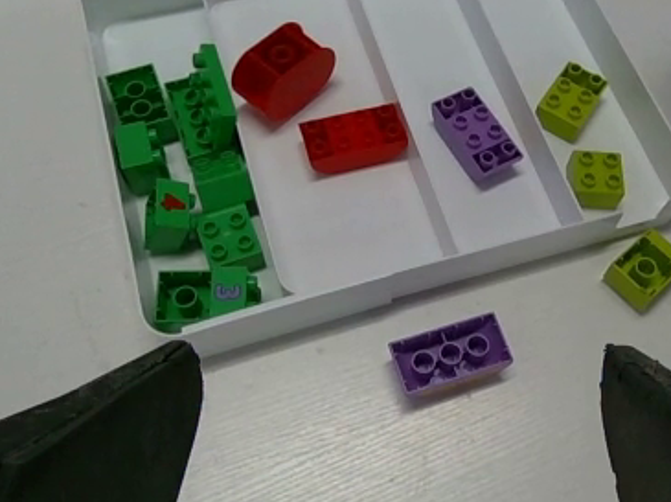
If this photo were flipped vertically, which side would the purple brick seen at (467,350) be on, left or right?
Right
When handing tools across in bottom-to-top image order, which of the green lego seen at (651,263) or the purple brick seen at (467,350) passes over last?
The green lego
Does nudging the green lego seen at (651,263) toward the left edge of the picture mean closing in on the purple brick seen at (467,350) sideways?
Yes
